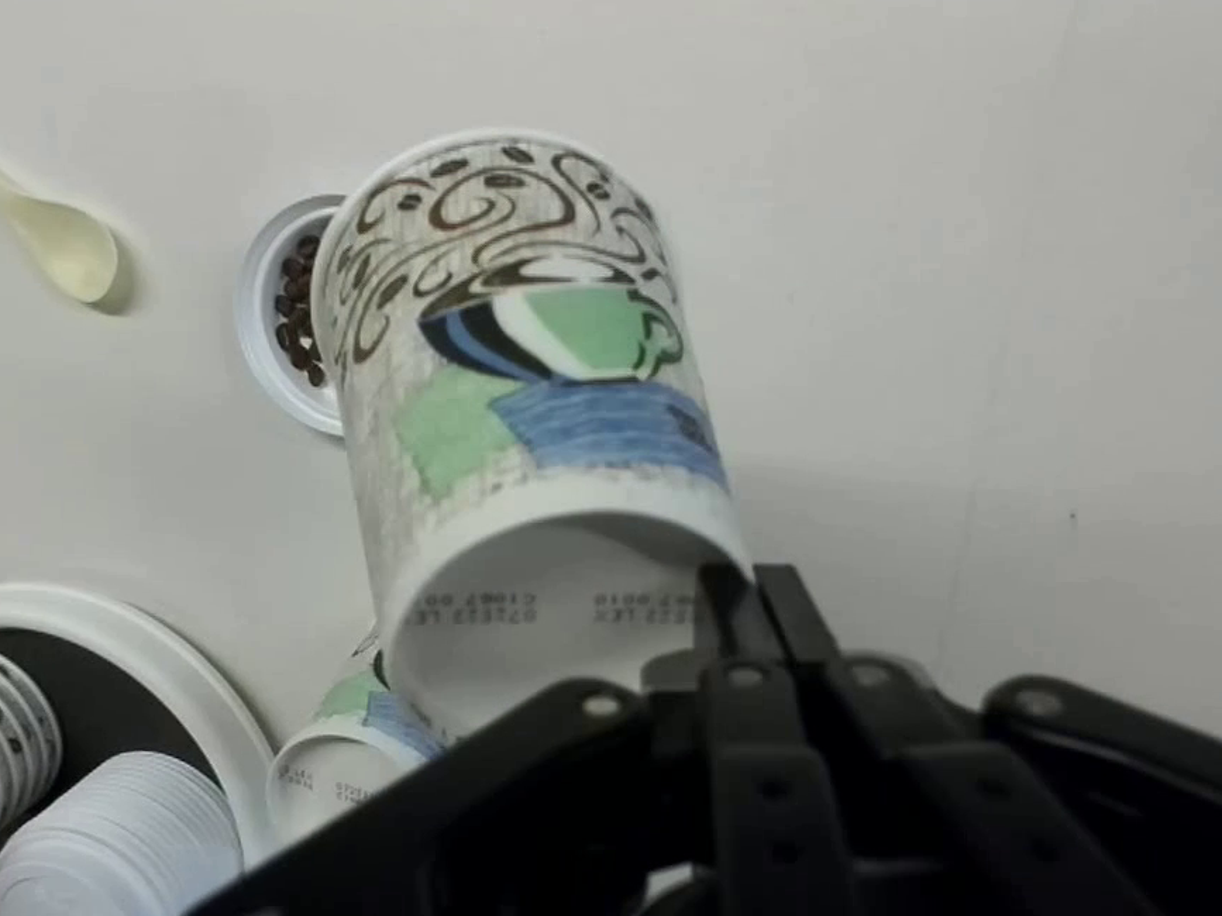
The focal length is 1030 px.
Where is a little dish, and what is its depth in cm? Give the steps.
Location: (261, 305)
Edge pixels: (288, 414), (289, 206)
Span in pixels = √((289 - 288)² + (414 - 206)²) = 208 px
Actual span ≈ 8.2 cm
Distance from the camera = focal length × actual span / span in pixels = 1030 × 8.2 / 208 = 40.6 cm
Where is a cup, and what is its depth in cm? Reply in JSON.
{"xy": [519, 317], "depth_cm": 17.7}
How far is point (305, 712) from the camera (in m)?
0.482
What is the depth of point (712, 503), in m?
0.165
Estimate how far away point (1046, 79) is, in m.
0.340
